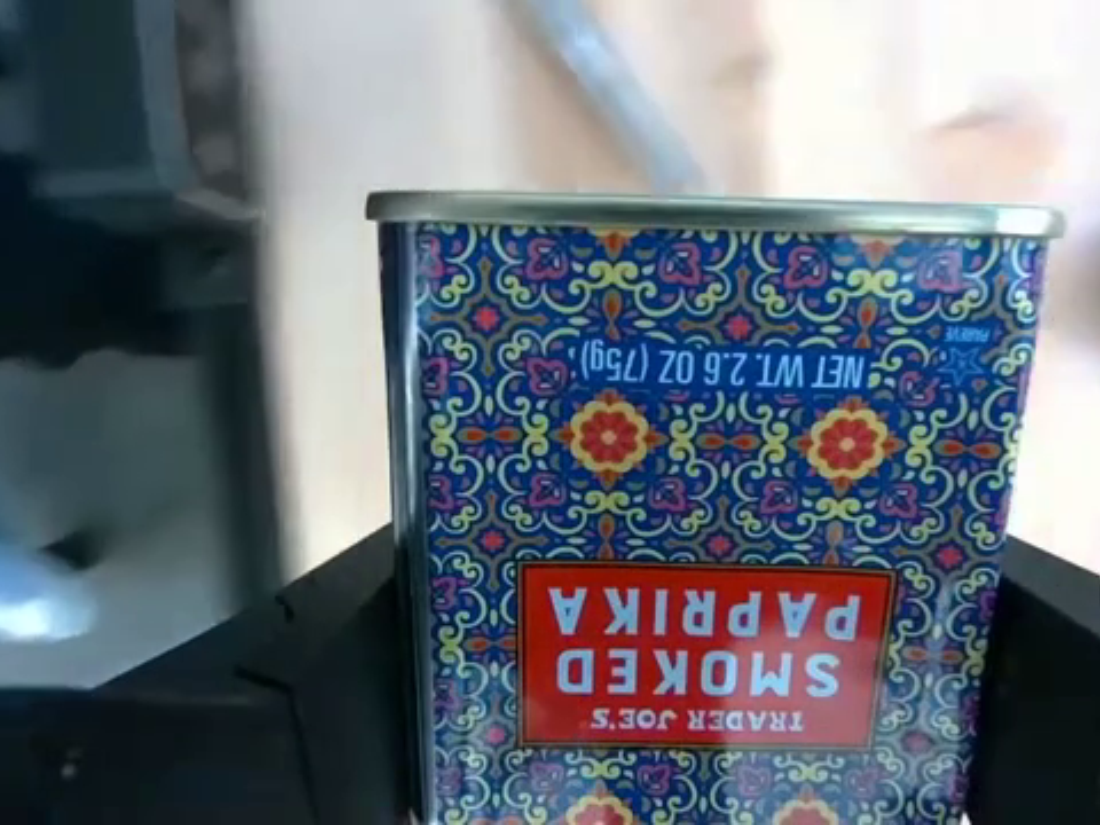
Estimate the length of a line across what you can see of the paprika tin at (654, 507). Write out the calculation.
Actual size ≈ 5.8 cm
Edges: (393, 507), (1009, 507)
Size in the image = 1009 - 393 = 616 px
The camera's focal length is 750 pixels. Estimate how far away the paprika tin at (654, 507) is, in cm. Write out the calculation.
Distance from the camera = focal length * actual size / size in the image = 750 * 5.8 / 616 = 7.1 cm
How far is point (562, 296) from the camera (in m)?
0.064
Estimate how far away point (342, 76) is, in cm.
19.4
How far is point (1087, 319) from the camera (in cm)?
22.7
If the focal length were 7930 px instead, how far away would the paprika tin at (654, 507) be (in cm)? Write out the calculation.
Distance from the camera = focal length * actual size / size in the image = 7930 * 5.8 / 616 = 74.7 cm
